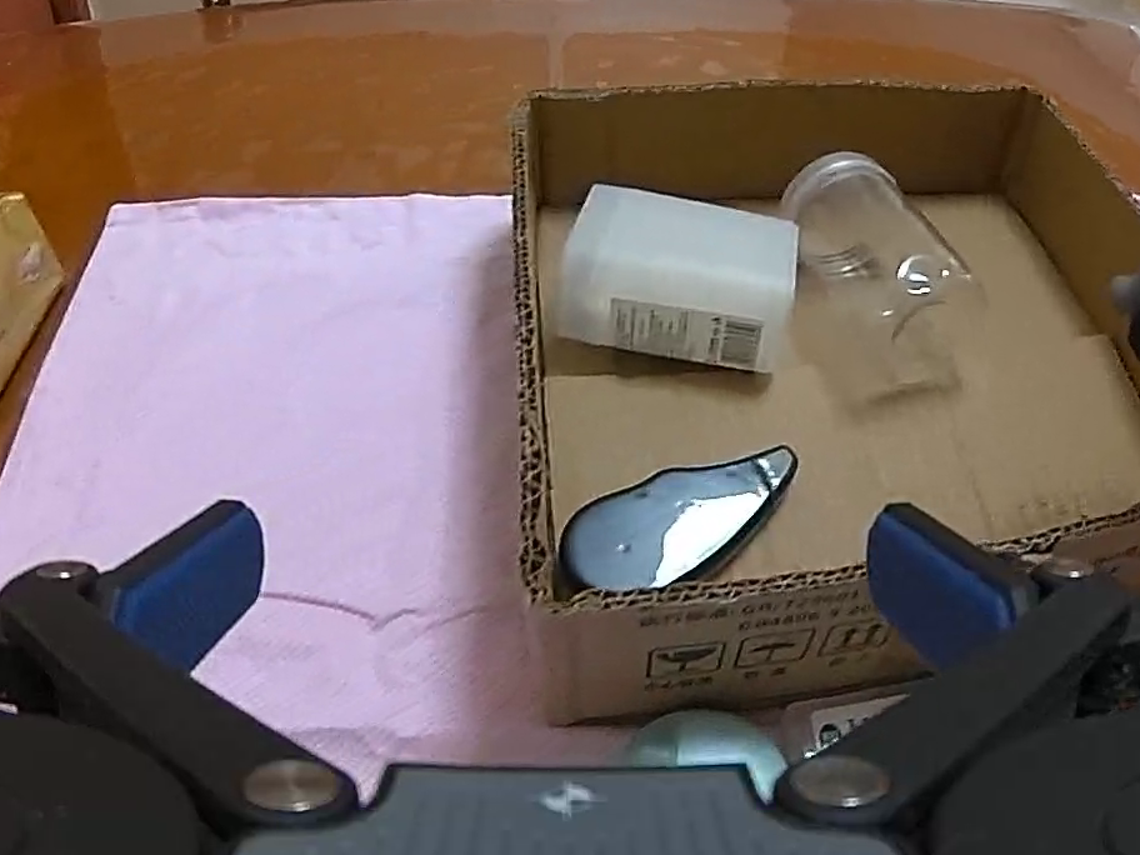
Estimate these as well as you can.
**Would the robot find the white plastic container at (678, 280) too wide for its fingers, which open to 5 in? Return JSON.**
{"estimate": false}

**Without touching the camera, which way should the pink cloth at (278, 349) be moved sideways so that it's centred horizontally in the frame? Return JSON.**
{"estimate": "right"}

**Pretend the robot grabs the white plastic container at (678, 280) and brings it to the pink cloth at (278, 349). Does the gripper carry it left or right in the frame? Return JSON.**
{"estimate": "left"}

